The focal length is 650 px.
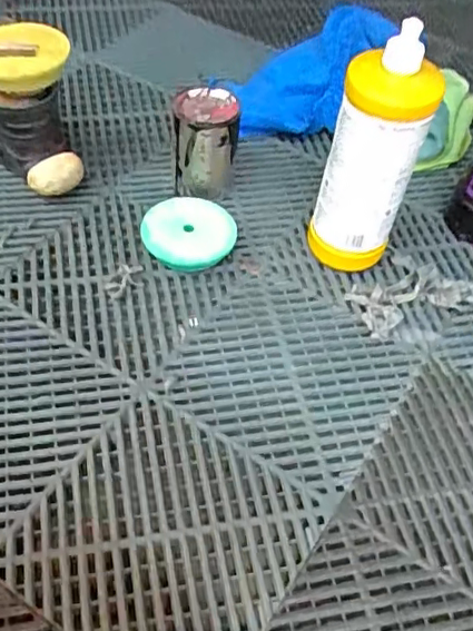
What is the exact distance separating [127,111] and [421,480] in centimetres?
58.3

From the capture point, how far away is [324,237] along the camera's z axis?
66.8 centimetres

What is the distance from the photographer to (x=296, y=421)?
1.871ft

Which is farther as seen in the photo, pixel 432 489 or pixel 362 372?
pixel 362 372

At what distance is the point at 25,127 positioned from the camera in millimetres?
691

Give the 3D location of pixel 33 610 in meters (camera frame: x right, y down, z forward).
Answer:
(-0.145, 0.211, 0.451)

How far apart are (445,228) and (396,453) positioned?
12.50 inches

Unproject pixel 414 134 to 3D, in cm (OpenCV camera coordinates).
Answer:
(15.3, -15.5, 57.5)

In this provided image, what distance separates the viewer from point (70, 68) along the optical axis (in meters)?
0.86

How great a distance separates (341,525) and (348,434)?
0.09 metres

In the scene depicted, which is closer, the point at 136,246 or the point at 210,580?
the point at 210,580

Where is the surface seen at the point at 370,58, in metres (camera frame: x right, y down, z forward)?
(0.115, -0.221, 0.578)

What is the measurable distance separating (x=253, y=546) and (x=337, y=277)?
31.2cm

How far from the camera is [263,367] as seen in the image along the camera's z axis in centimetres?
60.0

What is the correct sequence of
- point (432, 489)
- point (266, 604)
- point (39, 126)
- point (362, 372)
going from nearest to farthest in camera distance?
point (266, 604) < point (432, 489) < point (362, 372) < point (39, 126)

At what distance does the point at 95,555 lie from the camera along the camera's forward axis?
1.566 ft

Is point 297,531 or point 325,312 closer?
point 297,531

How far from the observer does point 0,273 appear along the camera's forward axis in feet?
2.14

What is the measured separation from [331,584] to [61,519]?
8.37 inches

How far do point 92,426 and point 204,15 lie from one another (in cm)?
84.0

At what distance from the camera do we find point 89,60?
3.017 ft

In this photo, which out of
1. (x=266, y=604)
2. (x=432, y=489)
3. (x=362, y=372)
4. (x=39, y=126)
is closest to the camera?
(x=266, y=604)

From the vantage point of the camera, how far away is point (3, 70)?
63.2 centimetres
